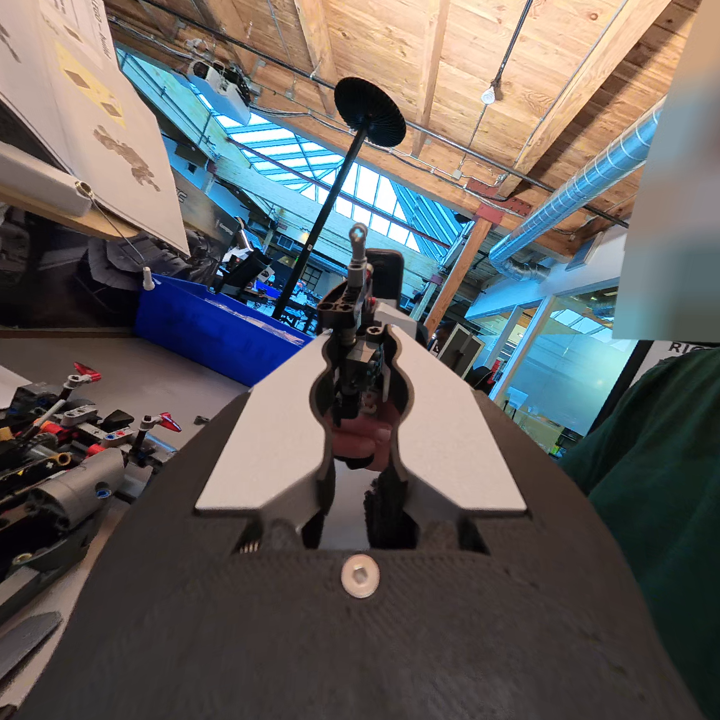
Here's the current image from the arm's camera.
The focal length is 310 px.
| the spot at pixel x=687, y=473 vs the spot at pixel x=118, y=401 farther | The spot at pixel x=118, y=401 |
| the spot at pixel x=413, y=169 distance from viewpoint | 4.18 m |
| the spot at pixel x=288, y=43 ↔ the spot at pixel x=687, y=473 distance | 5.24 m |
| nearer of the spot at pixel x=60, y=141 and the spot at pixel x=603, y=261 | The spot at pixel x=60, y=141 |
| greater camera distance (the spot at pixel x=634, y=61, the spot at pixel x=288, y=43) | The spot at pixel x=288, y=43 |
